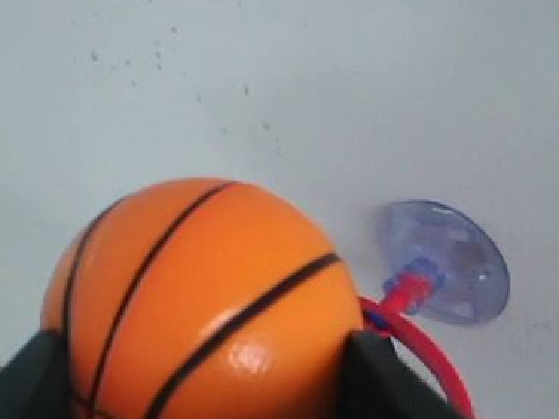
> I'd like the distance from the camera to the surface at (311, 66). (Unit: mm) Just the number.
212
> How far away from the viewer does the surface at (69, 305) sit in mm? Just the number.
110
> Checking: how far is the surface at (442, 202) from my camera right now in mm? Just the number.
203
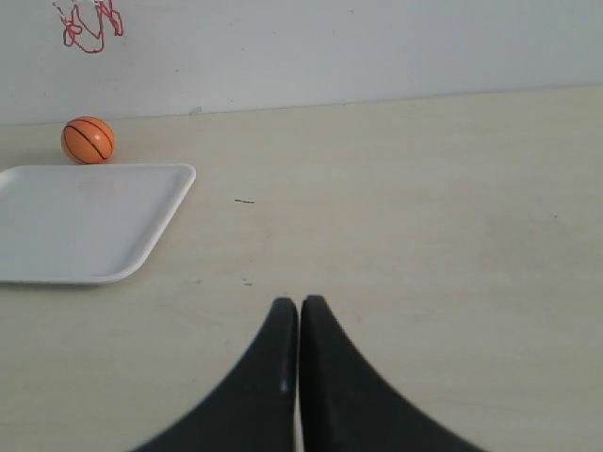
> I'd like the distance from the camera to the surface at (85, 61). (Unit: mm) Just the number.
653
> How far away from the viewer does the surface at (377, 240) sit in mm? Just the number.
409
> Checking: how far is the surface at (512, 50) from my camera right now in mm? Just the number.
603
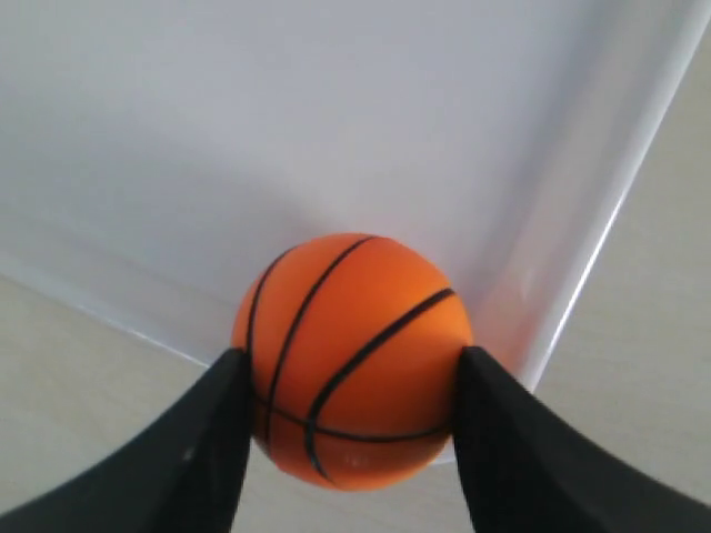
> I'd like the distance from the camera to the surface at (186, 148). (Unit: mm) Just the number.
168
> How far away from the viewer does the surface at (437, 381) sit in mm? Just the number.
112
> Checking: how far is the surface at (251, 307) from my camera right now in mm? Just the number.
121
